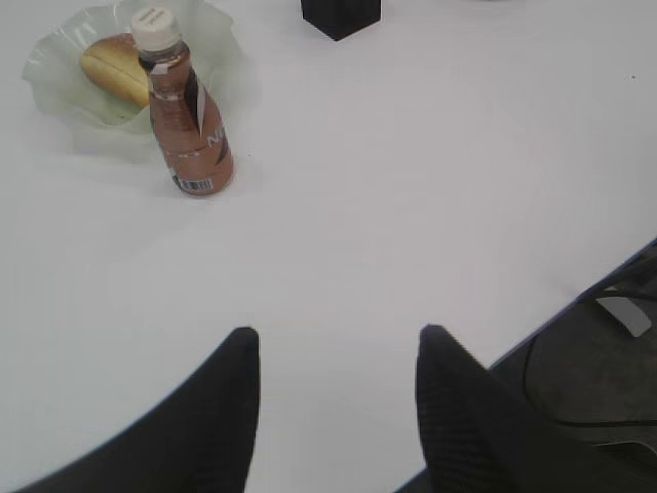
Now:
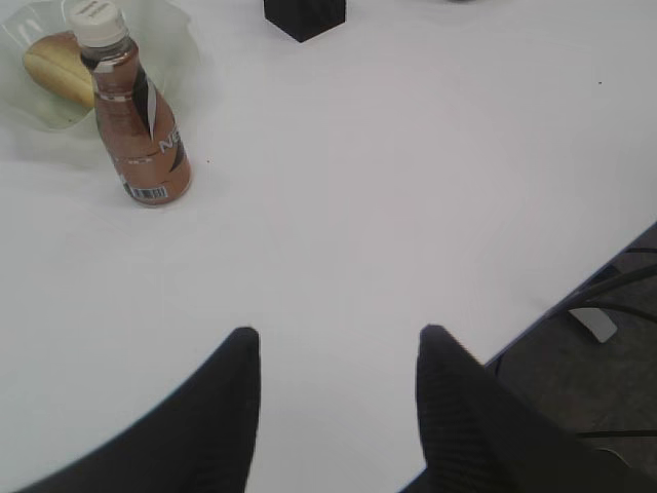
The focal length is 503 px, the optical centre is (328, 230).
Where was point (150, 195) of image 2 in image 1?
[197, 187]
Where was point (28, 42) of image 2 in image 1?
[84, 45]
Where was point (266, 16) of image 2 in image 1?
[303, 16]
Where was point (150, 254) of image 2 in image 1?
[197, 241]
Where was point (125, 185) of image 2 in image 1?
[174, 177]
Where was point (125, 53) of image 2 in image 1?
[178, 56]
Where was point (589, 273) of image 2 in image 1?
[616, 263]
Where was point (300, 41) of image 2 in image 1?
[335, 40]
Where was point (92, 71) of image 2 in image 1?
[149, 73]
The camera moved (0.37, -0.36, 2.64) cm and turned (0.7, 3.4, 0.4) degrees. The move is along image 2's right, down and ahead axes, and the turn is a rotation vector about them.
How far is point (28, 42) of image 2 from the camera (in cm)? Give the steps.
Same point in image 1: (84, 45)
Lens distortion: small
Corrected for the turn = (84, 45) rotated by (-0.7, -3.4, -0.4) degrees = (46, 48)
Shift in x = 46 − 28 = 18 px
Pixels from centre = 46 − 328 = -282 px
Depth = (focal length × move right − pixels from centre × move ahead) ÷ shift = (503 × 0.37 − (-282) × 2.64) ÷ 18 = (186.11 − (-744.48)) ÷ 18 = 930.59 ÷ 18 = 51.7 cm
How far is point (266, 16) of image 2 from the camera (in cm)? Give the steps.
Same point in image 1: (303, 16)
Lens distortion: small
Corrected for the turn = (303, 16) rotated by (-0.7, -3.4, -0.4) degrees = (272, 22)
Shift in x = 272 − 266 = 6 px, too small to triangulate
Depth by eye ≈ 61.9 cm
